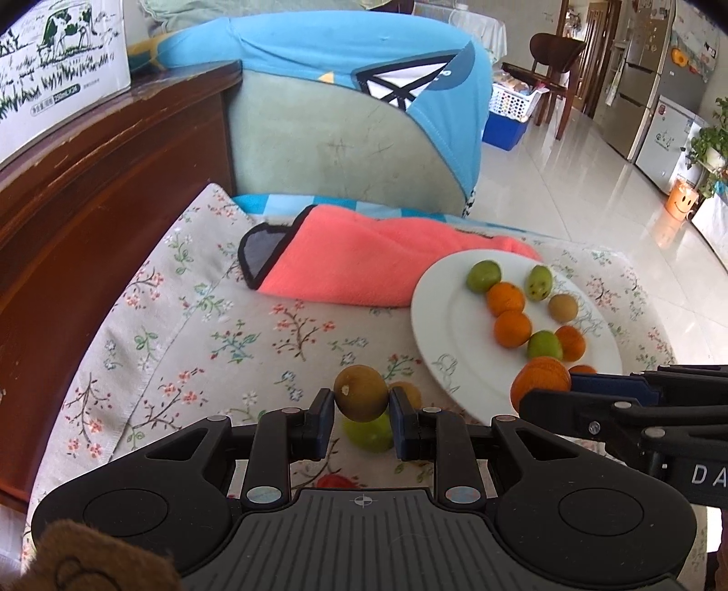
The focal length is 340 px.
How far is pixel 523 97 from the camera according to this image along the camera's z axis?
4.142 ft

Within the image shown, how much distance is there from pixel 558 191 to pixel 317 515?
64.08 inches

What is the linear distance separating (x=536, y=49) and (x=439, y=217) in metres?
2.808

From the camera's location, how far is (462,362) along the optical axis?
0.808ft

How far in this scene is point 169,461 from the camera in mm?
65

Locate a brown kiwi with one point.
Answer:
(361, 391)

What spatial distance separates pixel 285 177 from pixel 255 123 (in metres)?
0.086

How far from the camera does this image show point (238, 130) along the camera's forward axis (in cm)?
37.5

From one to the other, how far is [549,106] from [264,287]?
112.64 inches

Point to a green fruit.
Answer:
(370, 435)

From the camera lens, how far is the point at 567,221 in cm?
110.9

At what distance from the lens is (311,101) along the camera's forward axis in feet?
1.108

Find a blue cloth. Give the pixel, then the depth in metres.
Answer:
(326, 49), 0.287 metres

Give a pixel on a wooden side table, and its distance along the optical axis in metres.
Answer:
[91, 190], 0.178 metres

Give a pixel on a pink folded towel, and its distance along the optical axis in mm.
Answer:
(377, 264), 294 mm

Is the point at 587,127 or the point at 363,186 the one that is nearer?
the point at 363,186

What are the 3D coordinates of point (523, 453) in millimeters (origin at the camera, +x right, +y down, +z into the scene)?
(39, 34, 72)

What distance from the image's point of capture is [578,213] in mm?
1174

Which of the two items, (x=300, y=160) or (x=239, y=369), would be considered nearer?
(x=239, y=369)

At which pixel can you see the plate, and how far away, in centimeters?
[437,327], 26.4 centimeters

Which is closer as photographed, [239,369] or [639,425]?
[639,425]

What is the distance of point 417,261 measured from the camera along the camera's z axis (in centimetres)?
30.6

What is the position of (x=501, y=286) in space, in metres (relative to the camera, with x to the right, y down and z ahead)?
(0.118, -0.024, 0.277)
